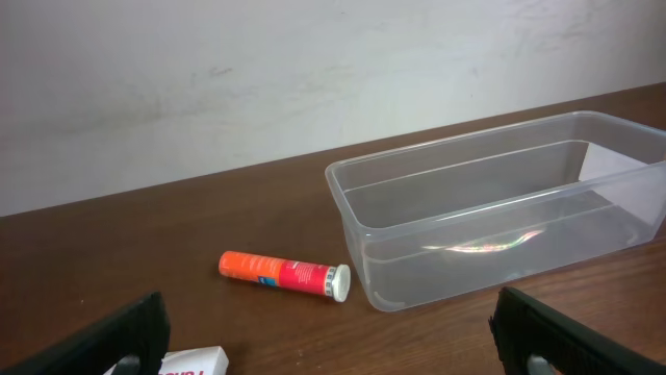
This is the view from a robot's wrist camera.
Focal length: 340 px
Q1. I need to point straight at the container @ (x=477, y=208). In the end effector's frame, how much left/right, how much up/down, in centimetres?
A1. Right by 11.3 centimetres and down by 5.9 centimetres.

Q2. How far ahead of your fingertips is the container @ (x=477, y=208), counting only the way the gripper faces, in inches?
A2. 6.3 inches.

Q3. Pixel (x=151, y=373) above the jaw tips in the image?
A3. No.

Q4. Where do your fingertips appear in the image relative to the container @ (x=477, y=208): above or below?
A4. Below.

